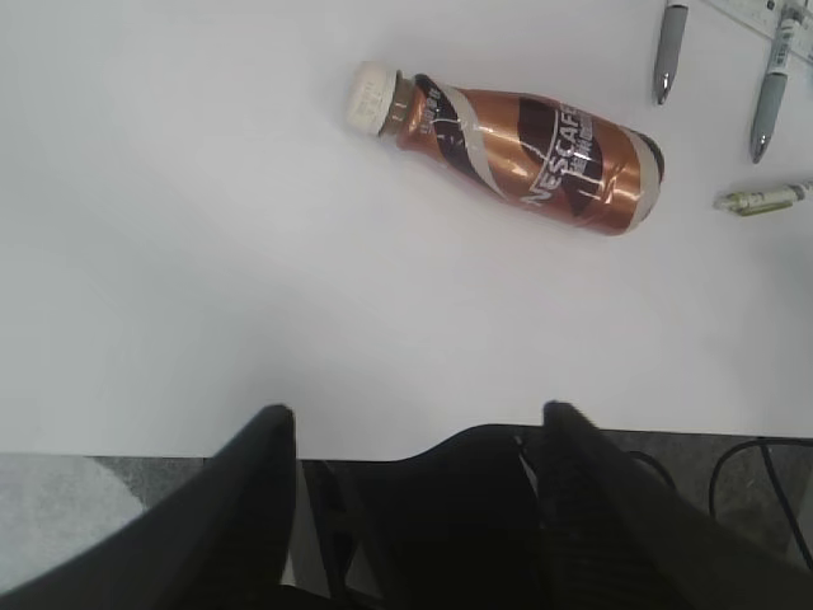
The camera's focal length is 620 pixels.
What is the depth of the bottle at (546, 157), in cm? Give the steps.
True size ≈ 16.3 cm
Opposite edges: (351, 92), (657, 194)
Apparent size = √((657 − 351)² + (194 − 92)²) = 323 px
Depth = focal length × true size / apparent size = 620 × 16.3 / 323 = 31.3 cm
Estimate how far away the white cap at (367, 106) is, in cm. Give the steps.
True size ≈ 3.2 cm
Opposite edges: (360, 130), (381, 64)
Apparent size = √((381 − 360)² + (130 − 64)²) = 69 px
Depth = focal length × true size / apparent size = 620 × 3.2 / 69 = 28.8 cm
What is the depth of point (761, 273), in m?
0.413
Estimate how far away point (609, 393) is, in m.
0.394
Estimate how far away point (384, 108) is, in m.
0.296
